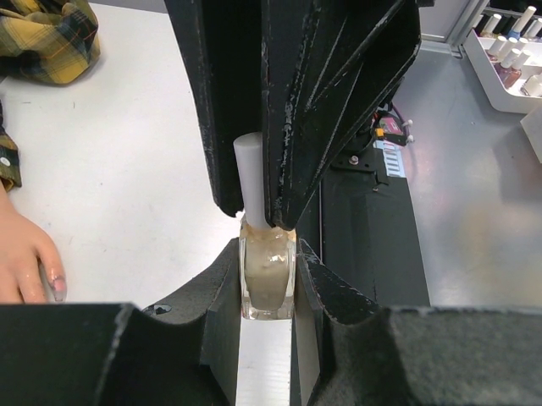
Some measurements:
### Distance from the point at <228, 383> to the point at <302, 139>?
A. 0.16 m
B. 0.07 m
B. 0.07 m

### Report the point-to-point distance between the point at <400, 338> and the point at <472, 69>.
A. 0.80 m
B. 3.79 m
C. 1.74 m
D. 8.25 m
A. 0.80 m

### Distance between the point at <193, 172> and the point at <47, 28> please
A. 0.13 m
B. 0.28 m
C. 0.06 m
B. 0.28 m

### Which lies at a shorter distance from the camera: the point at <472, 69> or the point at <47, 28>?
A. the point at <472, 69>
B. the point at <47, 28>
B. the point at <47, 28>

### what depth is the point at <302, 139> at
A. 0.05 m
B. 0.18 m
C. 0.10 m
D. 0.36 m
C. 0.10 m

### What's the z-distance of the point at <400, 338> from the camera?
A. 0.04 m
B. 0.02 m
A. 0.04 m

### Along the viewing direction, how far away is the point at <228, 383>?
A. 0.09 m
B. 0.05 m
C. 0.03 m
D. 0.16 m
A. 0.09 m

